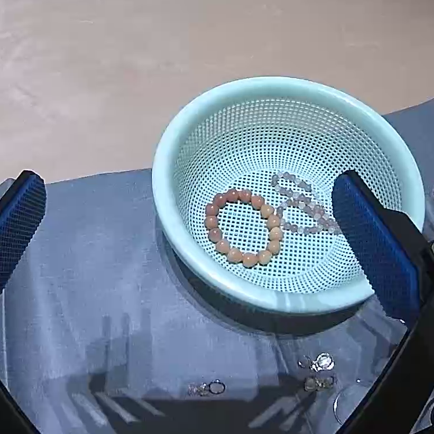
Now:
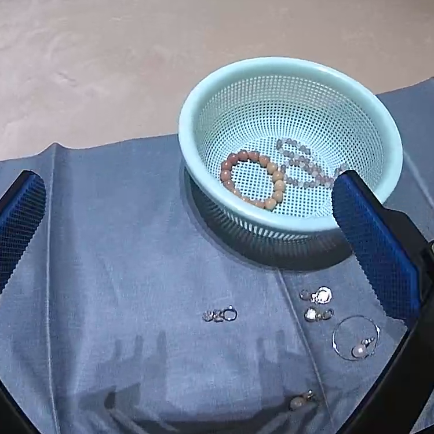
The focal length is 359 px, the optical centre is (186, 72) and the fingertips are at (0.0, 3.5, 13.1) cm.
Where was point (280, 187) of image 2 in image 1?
[276, 235]
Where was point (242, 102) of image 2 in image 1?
[231, 130]
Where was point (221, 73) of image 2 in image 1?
[206, 99]
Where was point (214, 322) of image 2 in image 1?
[199, 396]
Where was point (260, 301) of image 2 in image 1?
[252, 371]
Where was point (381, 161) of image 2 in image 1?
[397, 198]
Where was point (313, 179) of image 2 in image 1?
[315, 223]
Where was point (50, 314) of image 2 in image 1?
[10, 379]
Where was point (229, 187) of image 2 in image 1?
[214, 238]
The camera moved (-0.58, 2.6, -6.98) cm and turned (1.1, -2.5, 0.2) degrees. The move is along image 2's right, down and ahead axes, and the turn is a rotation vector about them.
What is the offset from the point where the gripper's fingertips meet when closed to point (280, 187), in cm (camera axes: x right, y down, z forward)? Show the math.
Same point in image 1: (276, 235)
Lens distortion: too large to triangulate
Depth by eye ≈ 32.7 cm
Right of the camera ≈ 9.1 cm
Down from the camera ≈ 11.2 cm
Offset = (right, down, depth) − fingertips = (9.1, 11.2, 32.7) − (0.0, 3.5, 13.1) = (9.1, 7.7, 19.6) cm
Between the fingers? no
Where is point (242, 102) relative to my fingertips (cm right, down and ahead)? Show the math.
Same point in image 1: (231, 130)
Lens distortion: small
Corrected for the turn = (231, 130) rotated by (-1.1, 2.5, -0.2) degrees = (247, 137)
Shift in y = 137 − 102 = 35 px
Pixels from centre = 137 − 72 = 65 px
Depth = (focal length × move down − pixels from centre × move ahead) ÷ shift = (359 × 2.6 − 65 × (-6.98)) ÷ 35 = (933.4 − (-453.7)) ÷ 35 = 1387.1 ÷ 35 = 39.6 cm
Right of the camera = (x − centre x) × depth ÷ focal length = (242 − 186) × 39.6 ÷ 359 = 6.2 cm
Down from the camera = (y − centre y) × depth ÷ focal length = (102 − 72) × 39.6 ÷ 359 = 3.3 cm
Offset = (right, down, depth) − fingertips = (6.2, 3.3, 39.6) − (0.0, 3.5, 13.1) = (6.2, -0.2, 26.5) cm
Between the fingers? no
